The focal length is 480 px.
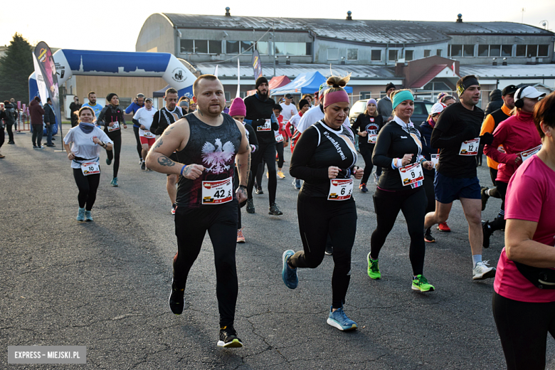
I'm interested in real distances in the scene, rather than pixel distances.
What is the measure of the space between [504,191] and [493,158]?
0.64 m

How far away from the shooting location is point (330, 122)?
3.99 m

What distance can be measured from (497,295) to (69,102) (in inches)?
1779

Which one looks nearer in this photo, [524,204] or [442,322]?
[524,204]

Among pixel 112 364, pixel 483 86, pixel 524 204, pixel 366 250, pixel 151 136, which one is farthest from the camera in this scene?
pixel 483 86

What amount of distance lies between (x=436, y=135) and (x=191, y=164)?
120 inches

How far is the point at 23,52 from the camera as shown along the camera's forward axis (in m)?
66.2

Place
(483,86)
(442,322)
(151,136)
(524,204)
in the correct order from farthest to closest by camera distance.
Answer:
(483,86), (151,136), (442,322), (524,204)

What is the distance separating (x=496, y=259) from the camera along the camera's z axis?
18.1 feet

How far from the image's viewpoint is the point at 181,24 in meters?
47.7

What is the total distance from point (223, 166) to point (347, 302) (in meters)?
1.74

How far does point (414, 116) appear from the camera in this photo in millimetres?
18156

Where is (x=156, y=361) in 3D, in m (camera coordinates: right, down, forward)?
(-0.83, 1.20, 3.24)

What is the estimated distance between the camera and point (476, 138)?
5.29m

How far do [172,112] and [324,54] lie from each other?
4338cm

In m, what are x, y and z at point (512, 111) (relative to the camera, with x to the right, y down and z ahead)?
(2.83, -0.89, 5.73)

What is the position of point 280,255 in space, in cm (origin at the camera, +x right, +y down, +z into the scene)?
(4, 86, 575)

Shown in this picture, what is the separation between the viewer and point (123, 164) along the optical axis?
1508 cm

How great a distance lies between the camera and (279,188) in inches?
426

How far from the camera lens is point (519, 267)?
7.06 feet

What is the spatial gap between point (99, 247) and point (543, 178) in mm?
5328

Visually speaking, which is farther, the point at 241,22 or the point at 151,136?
the point at 241,22
